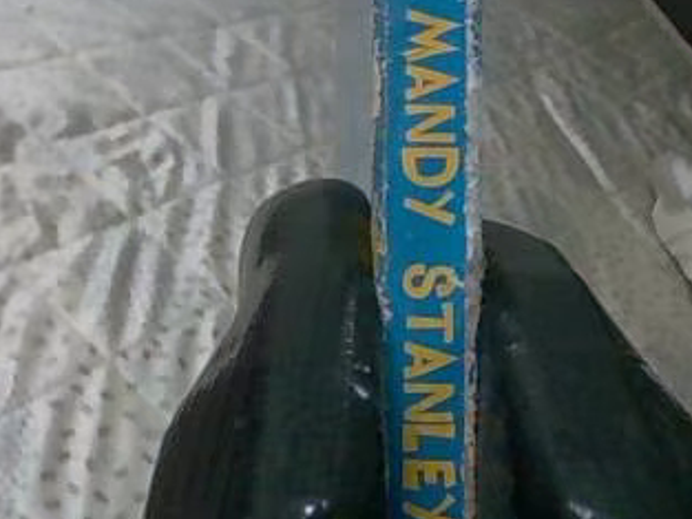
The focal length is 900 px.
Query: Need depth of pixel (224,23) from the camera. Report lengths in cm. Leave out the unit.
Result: 90.2
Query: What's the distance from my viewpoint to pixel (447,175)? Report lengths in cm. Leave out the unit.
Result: 6.7
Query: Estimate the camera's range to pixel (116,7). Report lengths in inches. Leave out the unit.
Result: 33.7
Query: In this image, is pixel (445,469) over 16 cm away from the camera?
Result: No
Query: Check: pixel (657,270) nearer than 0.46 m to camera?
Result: No
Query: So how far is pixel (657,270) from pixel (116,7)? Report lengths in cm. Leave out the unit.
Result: 57.9
